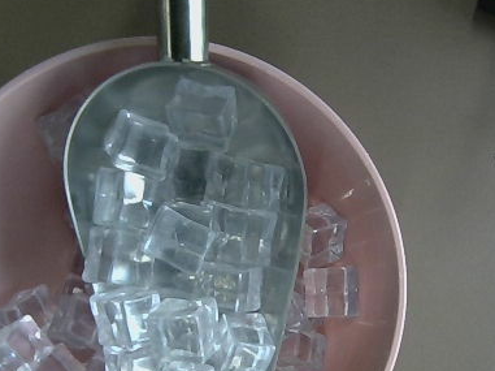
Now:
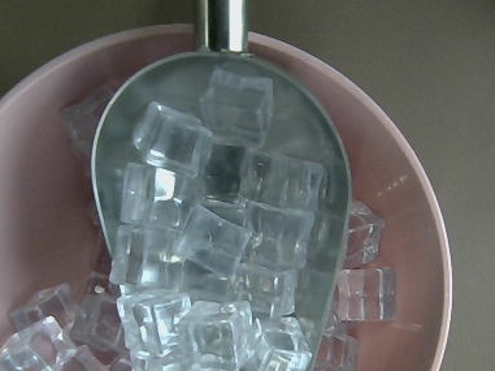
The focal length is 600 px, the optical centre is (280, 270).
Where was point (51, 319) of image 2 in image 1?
[28, 318]
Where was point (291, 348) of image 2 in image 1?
[256, 342]
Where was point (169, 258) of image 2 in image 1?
[140, 257]
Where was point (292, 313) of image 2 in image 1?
[258, 309]
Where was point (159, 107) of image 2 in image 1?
[127, 114]
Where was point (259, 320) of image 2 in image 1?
[225, 316]
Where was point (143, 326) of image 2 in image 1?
[114, 322]
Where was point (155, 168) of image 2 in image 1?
[124, 172]
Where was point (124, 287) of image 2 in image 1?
[96, 285]
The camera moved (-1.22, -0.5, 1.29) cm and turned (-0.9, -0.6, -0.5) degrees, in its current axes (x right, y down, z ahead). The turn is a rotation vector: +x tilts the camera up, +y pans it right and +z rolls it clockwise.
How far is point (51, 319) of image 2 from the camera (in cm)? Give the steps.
Match in image 1: (28, 318)
Lens distortion: small
Corrected for the turn = (28, 318) rotated by (0.9, 0.6, 0.5) degrees = (35, 306)
Parallax in x = 35 - 51 = -16 px
Pixels from centre = 35 - 280 = -245 px
Depth = (focal length * move right - pixels from centre * move ahead) / parallax = (600 * (-1.22) - (-245) * 1.29) / (-16) = (-732 - (-316.05)) / (-16) = -415.95 / (-16) = 26.0 cm
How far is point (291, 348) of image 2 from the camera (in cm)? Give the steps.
Match in image 1: (256, 342)
Lens distortion: small
Corrected for the turn = (256, 342) rotated by (0.9, 0.6, 0.5) degrees = (262, 332)
Parallax in x = 262 - 291 = -29 px
Pixels from centre = 262 - 280 = -18 px
Depth = (focal length * move right - pixels from centre * move ahead) / parallax = (600 * (-1.22) - (-18) * 1.29) / (-29) = (-732 - (-23.22)) / (-29) = -708.78 / (-29) = 24.4 cm
